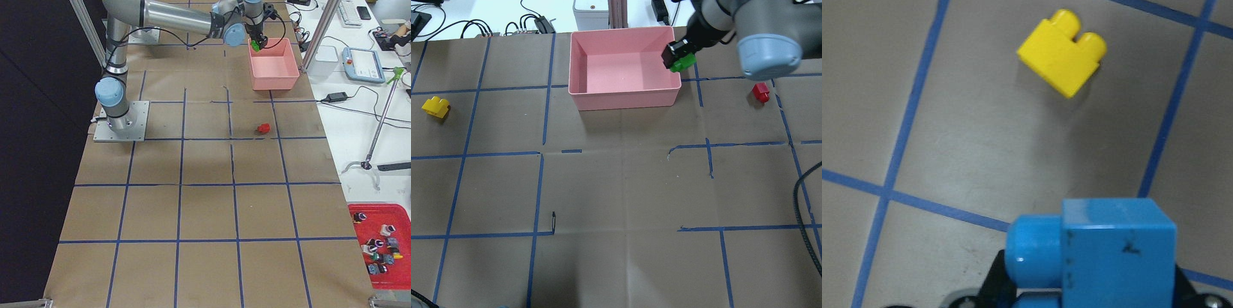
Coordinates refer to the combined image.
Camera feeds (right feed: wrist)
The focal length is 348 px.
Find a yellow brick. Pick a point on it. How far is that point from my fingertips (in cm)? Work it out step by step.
Where the fingertips would meet: at (1085, 263), depth ≈ 16.0 cm
Yellow brick: at (1063, 54), depth ≈ 30.2 cm
Ahead = object depth - fingertip depth = 30.2 - 16.0 = 14.2 cm
Right of the fingertips ≈ -0.9 cm
Down from the fingertips ≈ -13.1 cm
Distance = sqrt(ahead^2 + right^2 + down^2) = sqrt(14.2^2 + (-0.9)^2 + (-13.1)^2) = 19.3 cm
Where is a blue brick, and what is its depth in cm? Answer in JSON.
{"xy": [1110, 258], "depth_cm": 11.6}
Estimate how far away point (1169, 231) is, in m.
0.118
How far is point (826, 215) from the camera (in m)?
0.339
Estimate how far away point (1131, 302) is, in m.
0.118
